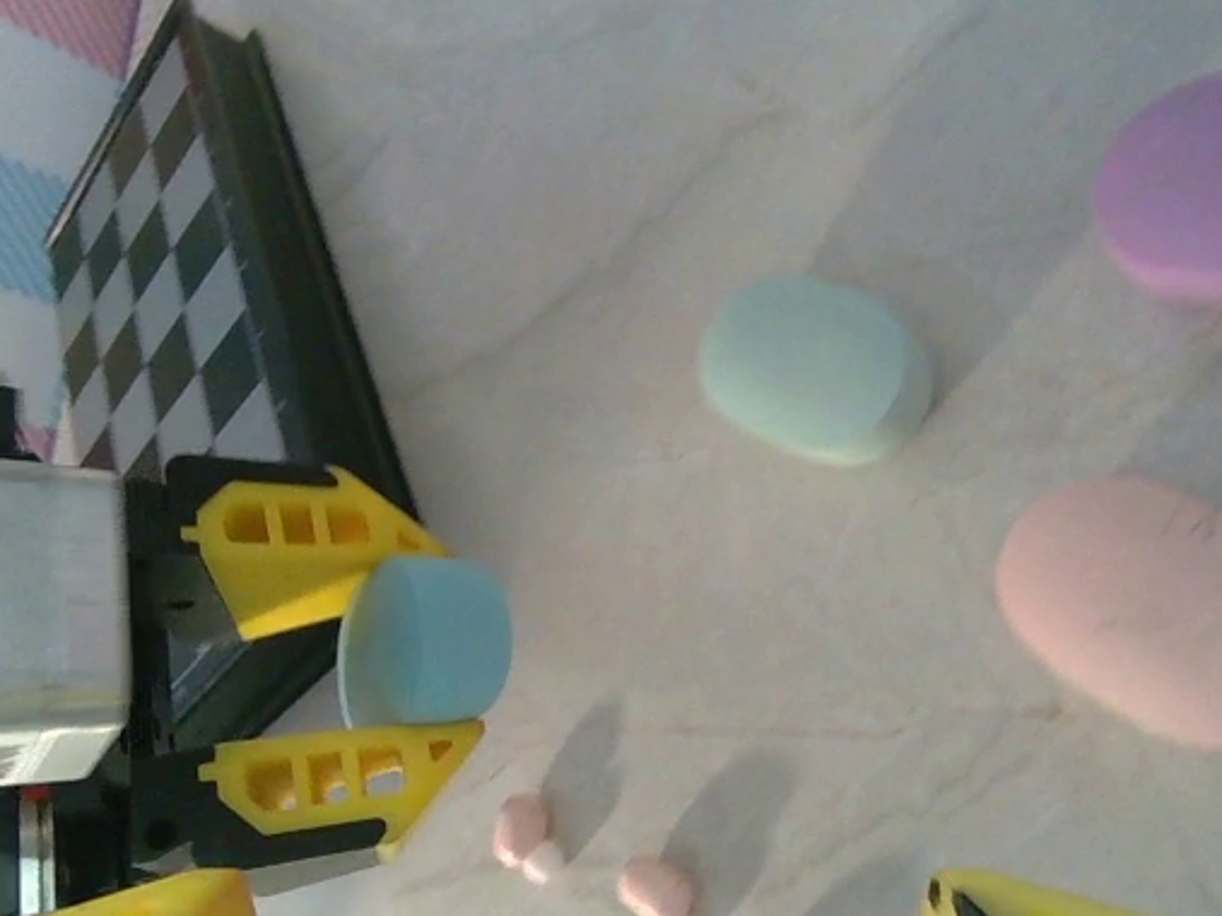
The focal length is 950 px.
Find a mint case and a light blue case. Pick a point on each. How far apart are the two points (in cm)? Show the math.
Mint case: at (813, 367), depth ≈ 22.9 cm
Light blue case: at (415, 632), depth ≈ 20.9 cm
Difference in the image plane ≈ 11.2 cm
Depth difference = 22.9 − 20.9 = 2.0 cm
Distance = √(difference in the image plane² + depth difference²) = √(11.2² + 2.0²) = 11.4 cm
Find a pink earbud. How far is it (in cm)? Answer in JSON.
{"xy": [524, 835], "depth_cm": 28.8}
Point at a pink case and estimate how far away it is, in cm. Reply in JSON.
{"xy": [1170, 613], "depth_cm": 17.5}
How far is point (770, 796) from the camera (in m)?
0.248
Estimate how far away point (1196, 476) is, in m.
0.194
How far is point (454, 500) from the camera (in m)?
0.348
